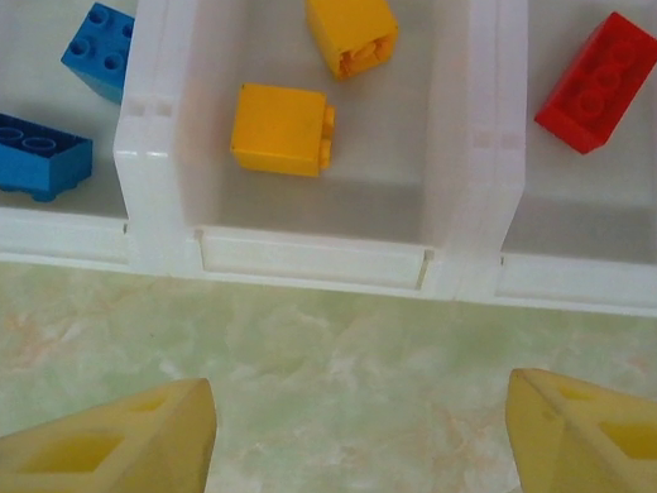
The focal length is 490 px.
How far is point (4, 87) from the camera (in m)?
0.25
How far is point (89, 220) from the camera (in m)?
0.20
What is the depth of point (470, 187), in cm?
17.0
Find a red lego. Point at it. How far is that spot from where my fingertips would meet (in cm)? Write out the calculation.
Where the fingertips would meet: pixel (360, 397), depth ≈ 9.3 cm
Red lego: pixel (598, 82), depth ≈ 23.9 cm
Forward = object depth − fingertip depth = 23.9 − 9.3 = 14.6 cm
Right of the fingertips ≈ 11.9 cm
Down from the fingertips ≈ -9.6 cm
Straight-line distance = √(forward² + right² + down²) = √(14.6² + 11.9² + (-9.6)²) = 21.1 cm
